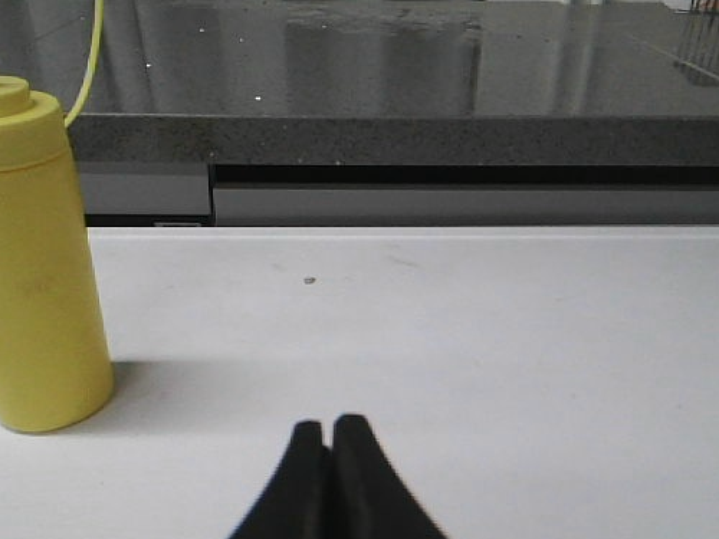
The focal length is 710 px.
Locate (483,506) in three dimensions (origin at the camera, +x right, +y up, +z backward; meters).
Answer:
(0.057, -0.110, -0.329)

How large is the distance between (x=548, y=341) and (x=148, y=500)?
25.9 cm

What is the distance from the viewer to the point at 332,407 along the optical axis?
1.280 feet

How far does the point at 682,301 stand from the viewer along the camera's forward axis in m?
0.501

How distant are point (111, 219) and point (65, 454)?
0.942ft

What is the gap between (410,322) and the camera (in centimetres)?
46.7

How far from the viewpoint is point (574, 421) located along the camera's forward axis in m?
0.384

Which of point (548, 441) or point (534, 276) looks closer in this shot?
point (548, 441)

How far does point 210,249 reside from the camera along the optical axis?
21.83 inches

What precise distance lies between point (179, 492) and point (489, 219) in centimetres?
37.0

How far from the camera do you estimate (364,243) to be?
56.8 centimetres

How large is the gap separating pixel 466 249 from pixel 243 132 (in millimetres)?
196

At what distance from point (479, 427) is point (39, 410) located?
228 mm

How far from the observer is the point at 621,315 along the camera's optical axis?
1.581ft

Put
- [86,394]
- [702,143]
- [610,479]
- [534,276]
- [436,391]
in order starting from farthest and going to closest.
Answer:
[702,143]
[534,276]
[436,391]
[86,394]
[610,479]

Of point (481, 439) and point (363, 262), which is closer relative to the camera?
point (481, 439)

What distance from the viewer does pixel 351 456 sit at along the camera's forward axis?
9.7 centimetres

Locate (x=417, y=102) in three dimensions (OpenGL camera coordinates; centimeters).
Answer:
(4.7, 13.6, -58.2)

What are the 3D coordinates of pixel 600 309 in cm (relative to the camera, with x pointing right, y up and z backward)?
(16.2, -2.7, -48.7)

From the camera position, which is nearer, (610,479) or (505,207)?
(610,479)

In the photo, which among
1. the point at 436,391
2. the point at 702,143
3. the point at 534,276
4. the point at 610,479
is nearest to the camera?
the point at 610,479

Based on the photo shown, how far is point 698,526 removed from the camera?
323 millimetres

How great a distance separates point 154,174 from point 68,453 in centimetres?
28.2
